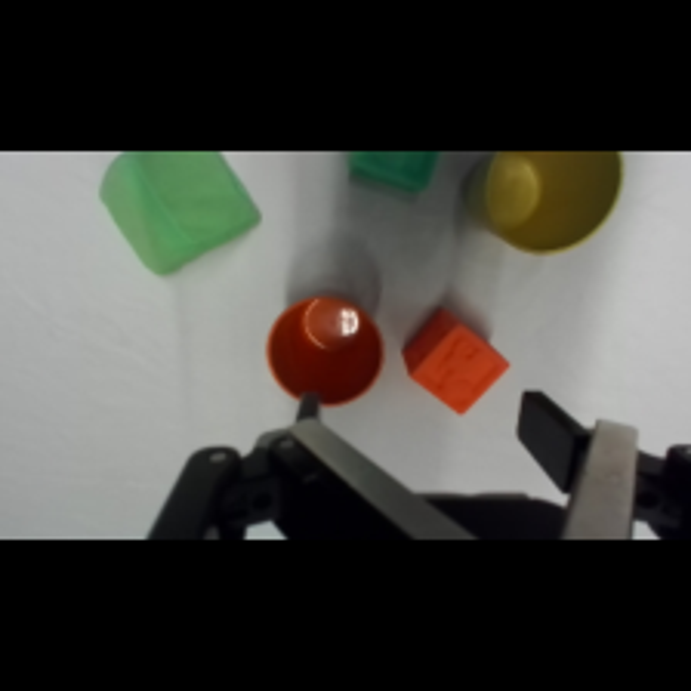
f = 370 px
Q: how far between the yellow cup at x=550, y=198 and the cube at x=455, y=359
A: Close to 14.0 cm.
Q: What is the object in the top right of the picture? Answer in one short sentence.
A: It is a yellow cup.
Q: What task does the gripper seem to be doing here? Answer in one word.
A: Grasping
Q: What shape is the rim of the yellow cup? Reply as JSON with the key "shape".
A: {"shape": "round"}
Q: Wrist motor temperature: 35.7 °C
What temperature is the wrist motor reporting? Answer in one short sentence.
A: The wrist motor is reporting 35.7 °C.
Q: Find the distance between the green block at x=177, y=205 and the orange cup at x=325, y=350.
A: About 16.0 cm, straight-line.
